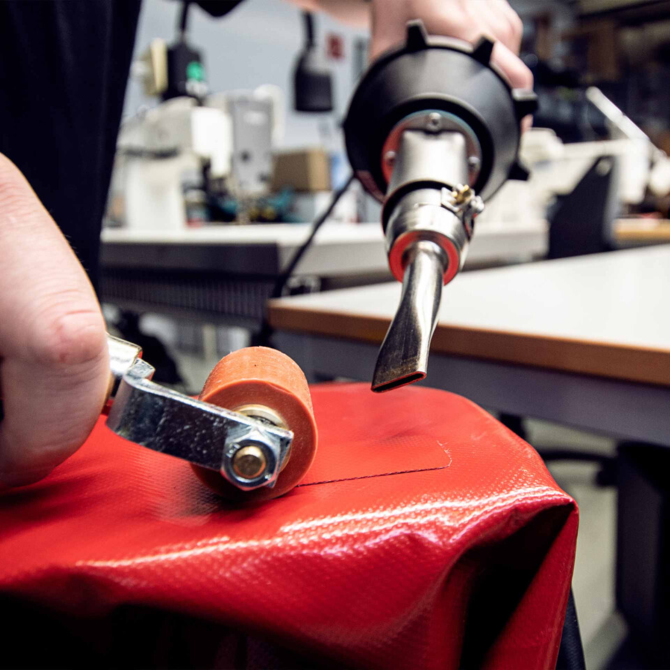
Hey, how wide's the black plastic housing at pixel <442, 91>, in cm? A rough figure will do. 8cm
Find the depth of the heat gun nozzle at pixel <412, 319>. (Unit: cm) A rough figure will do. 32cm
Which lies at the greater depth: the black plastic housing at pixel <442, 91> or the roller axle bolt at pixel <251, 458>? the black plastic housing
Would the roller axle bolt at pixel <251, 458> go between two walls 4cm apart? yep
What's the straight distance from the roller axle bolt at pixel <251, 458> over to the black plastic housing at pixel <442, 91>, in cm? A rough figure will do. 20cm
